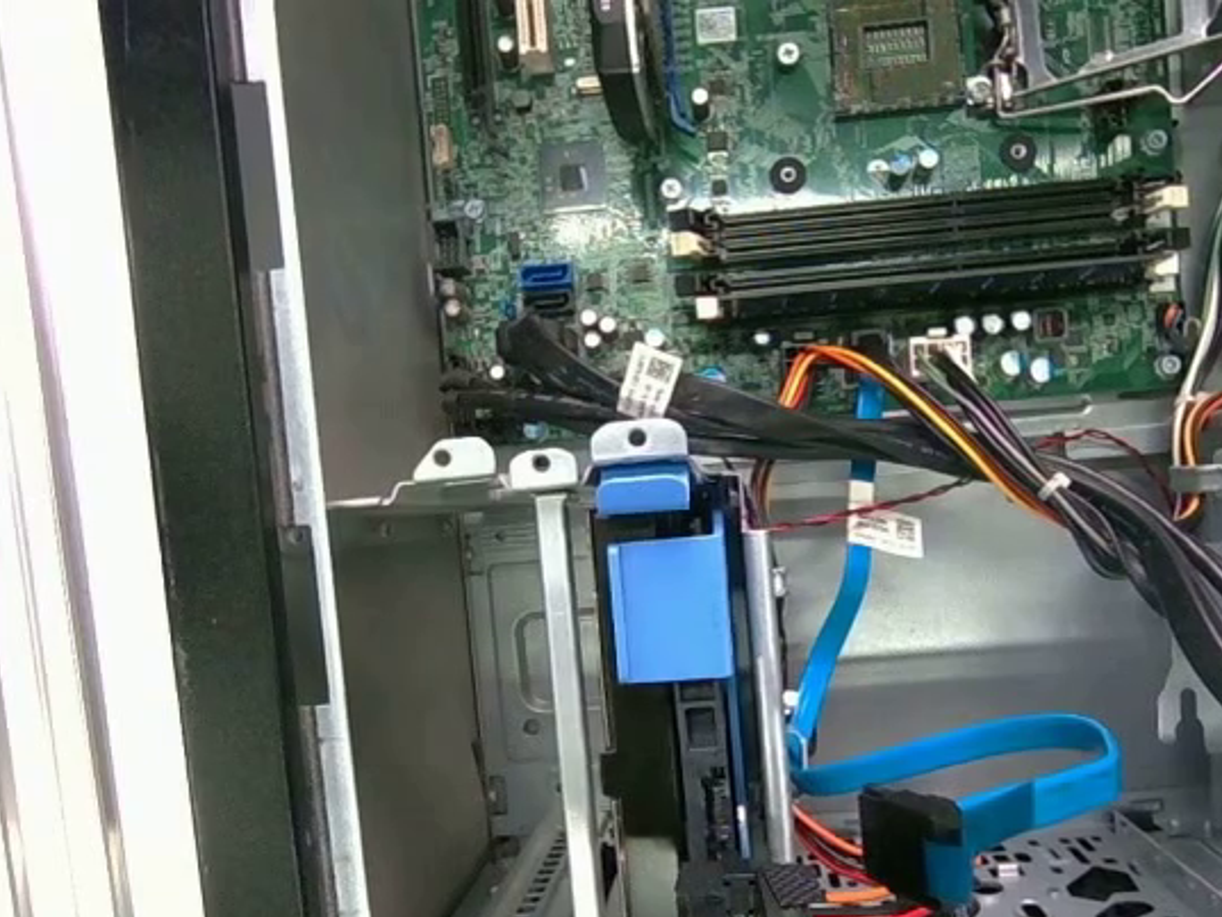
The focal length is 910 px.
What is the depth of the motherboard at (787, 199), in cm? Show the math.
Real size ≈ 24.1 cm
Endpoints: (431, 199), (1182, 199)
Size in pixels = 1182 − 431 = 751 px
Distance from the camera = focal length × real size / size in pixels = 910 × 24.1 / 751 = 29.2 cm
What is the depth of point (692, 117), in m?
0.298
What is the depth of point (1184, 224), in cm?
28.5
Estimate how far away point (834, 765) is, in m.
0.219
